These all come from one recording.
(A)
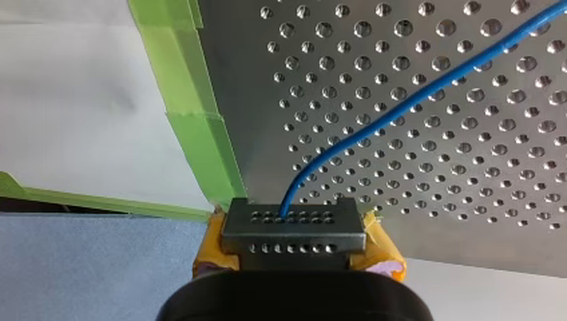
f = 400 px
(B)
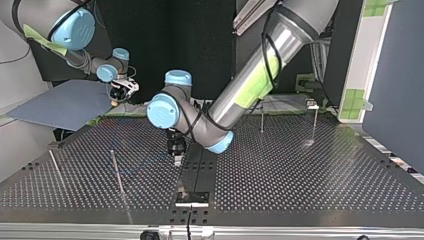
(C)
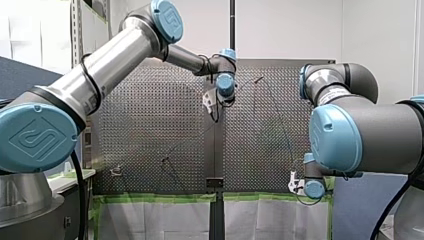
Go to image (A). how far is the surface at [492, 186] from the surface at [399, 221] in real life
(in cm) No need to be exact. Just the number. 8
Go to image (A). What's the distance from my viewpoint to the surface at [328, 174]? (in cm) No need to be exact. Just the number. 30
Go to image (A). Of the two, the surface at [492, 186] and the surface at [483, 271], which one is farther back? surface at [483, 271]
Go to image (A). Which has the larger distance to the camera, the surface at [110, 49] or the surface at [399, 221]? surface at [399, 221]
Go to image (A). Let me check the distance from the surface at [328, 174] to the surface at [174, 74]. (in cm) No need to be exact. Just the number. 13
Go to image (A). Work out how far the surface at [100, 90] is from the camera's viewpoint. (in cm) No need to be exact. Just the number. 30
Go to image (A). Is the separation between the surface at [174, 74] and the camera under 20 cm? No.
